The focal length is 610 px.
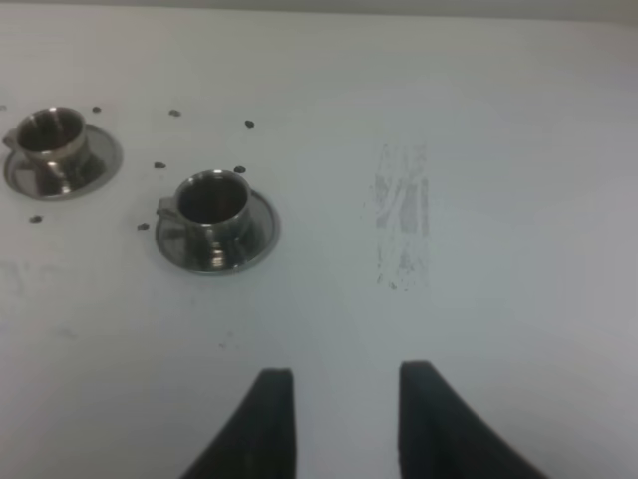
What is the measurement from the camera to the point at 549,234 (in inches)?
19.03

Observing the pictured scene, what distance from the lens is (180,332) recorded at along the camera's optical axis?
1.402 ft

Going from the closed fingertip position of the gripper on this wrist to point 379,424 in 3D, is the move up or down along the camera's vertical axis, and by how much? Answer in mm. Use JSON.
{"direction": "down", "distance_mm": 85}

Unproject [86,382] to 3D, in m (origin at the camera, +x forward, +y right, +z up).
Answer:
(0.403, -0.155, -0.093)

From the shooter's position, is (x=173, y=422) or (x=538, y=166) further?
(x=538, y=166)

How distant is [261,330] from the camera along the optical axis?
1.401 feet

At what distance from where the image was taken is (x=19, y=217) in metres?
0.504

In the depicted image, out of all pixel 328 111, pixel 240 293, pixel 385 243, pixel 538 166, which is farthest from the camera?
pixel 328 111

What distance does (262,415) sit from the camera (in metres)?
0.095

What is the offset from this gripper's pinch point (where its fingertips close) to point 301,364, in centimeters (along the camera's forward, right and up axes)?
(29.0, -1.6, -5.3)

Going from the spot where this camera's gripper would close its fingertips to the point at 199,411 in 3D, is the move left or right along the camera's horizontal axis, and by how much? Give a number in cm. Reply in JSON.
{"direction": "left", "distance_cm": 8.0}

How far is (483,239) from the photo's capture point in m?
0.480

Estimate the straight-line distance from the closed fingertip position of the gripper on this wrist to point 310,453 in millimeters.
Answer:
268

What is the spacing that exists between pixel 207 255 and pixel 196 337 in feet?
0.213

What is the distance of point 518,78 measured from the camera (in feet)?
2.034

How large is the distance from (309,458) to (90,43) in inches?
20.59

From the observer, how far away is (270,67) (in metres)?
0.639

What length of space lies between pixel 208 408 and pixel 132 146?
0.278 m

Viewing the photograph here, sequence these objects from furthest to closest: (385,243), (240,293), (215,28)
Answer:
(215,28) → (385,243) → (240,293)

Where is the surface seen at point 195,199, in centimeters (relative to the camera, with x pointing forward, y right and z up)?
(46.7, -9.7, 3.2)

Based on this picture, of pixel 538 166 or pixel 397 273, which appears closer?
pixel 397 273

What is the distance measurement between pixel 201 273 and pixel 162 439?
12.5cm

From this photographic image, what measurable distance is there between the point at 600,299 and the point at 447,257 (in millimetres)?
112

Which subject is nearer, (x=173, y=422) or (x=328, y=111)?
(x=173, y=422)

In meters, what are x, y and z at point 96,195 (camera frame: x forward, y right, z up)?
(0.519, -0.191, 0.039)

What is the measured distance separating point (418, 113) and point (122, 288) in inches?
12.49

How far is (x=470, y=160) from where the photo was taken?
0.541 meters
